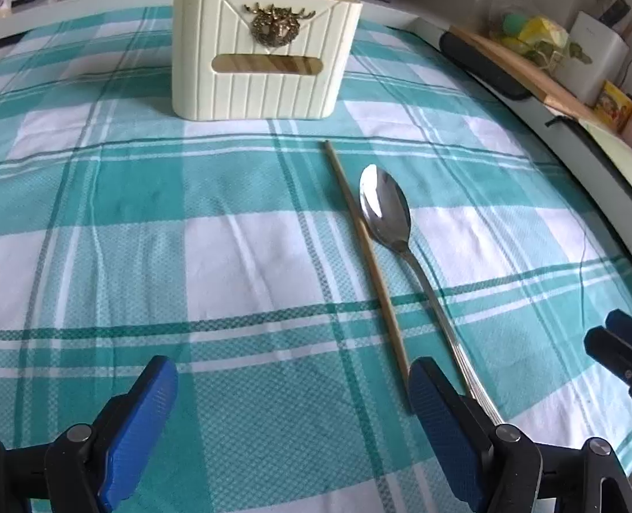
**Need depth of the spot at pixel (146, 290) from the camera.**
~182 millimetres

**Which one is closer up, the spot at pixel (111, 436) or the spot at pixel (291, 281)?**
the spot at pixel (111, 436)

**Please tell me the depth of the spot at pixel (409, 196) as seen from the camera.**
~288 millimetres

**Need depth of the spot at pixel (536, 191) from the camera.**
~365 millimetres

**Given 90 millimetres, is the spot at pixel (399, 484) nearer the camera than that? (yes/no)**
no

